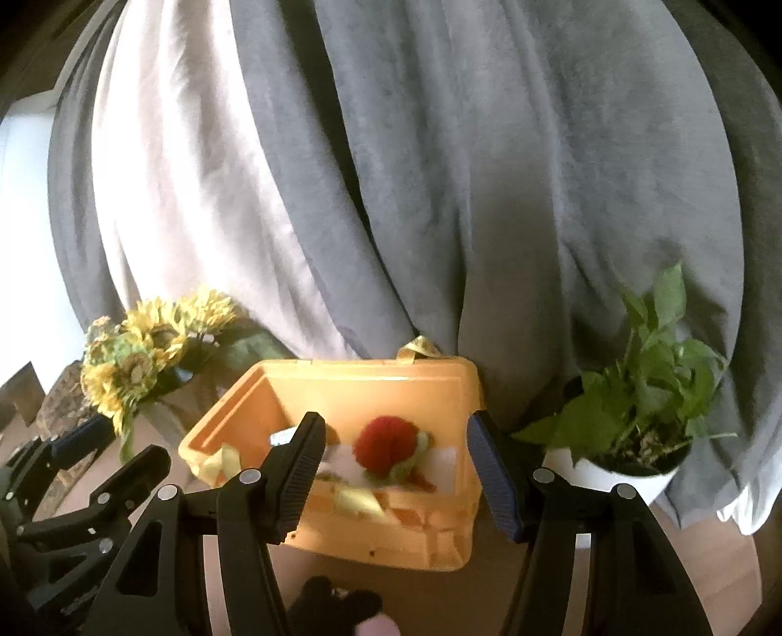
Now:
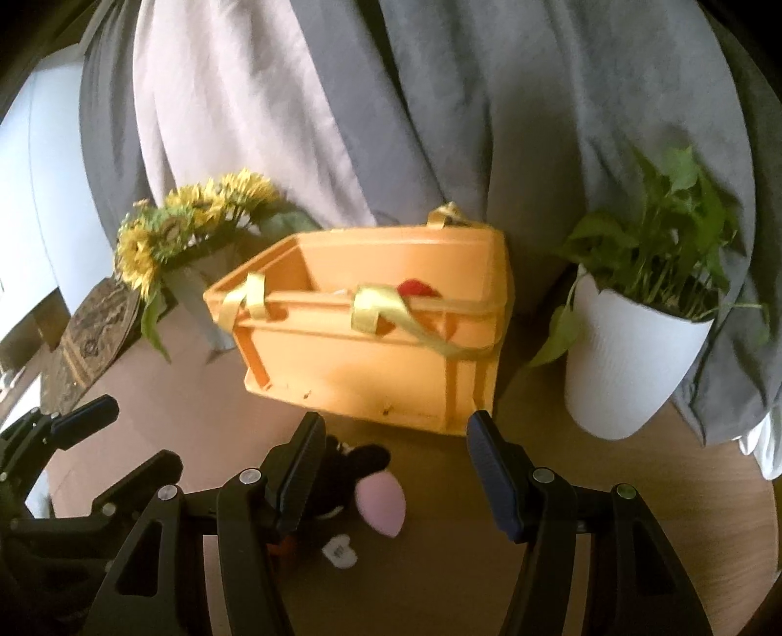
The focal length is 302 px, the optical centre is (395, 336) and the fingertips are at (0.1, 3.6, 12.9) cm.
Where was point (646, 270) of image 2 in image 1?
[626, 426]
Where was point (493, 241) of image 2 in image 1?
[466, 376]
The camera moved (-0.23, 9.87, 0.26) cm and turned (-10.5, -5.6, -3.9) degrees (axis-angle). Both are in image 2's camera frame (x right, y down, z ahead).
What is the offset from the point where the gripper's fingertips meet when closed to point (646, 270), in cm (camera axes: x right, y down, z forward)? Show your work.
Match in image 1: (626, 426)
Lens distortion: too large to triangulate
Depth ≈ 16.3 cm
Right of the camera ≈ 18.8 cm
Down from the camera ≈ -4.9 cm
From the fingertips = (right, down, depth) − fingertips = (18.8, -4.9, 16.3) − (0.1, 3.6, 12.9) = (18.7, -8.5, 3.4) cm
Between the fingers? no
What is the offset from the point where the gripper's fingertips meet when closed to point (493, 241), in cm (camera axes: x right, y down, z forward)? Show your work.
Match in image 1: (466, 376)
Lens distortion: too large to triangulate
Depth ≈ 28.7 cm
Right of the camera ≈ 10.0 cm
Down from the camera ≈ -9.6 cm
From the fingertips = (right, down, depth) − fingertips = (10.0, -9.6, 28.7) − (0.1, 3.6, 12.9) = (9.9, -13.2, 15.8) cm
Between the fingers? no
